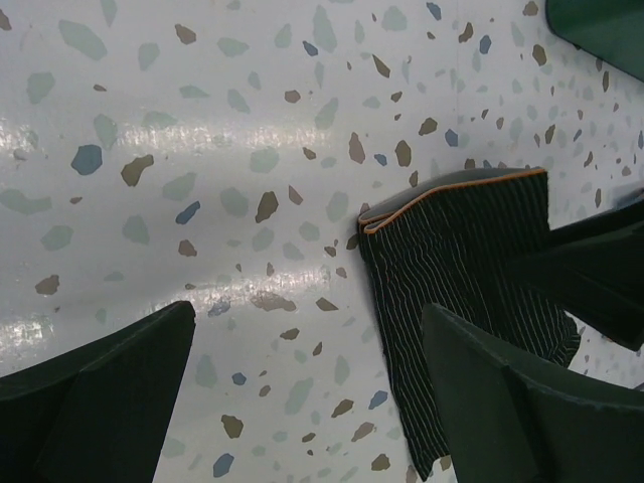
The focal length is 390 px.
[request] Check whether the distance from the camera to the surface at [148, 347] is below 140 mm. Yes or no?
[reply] Yes
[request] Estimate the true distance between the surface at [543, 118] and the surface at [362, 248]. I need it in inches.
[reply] The distance is about 9.0 in.
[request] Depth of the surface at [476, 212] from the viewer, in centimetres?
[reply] Roughly 26.7 cm.
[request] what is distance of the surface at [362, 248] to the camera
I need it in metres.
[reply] Looks like 0.269 m.
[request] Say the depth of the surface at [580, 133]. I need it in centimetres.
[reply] Around 38.8 cm.
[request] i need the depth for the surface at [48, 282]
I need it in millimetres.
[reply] 188 mm.
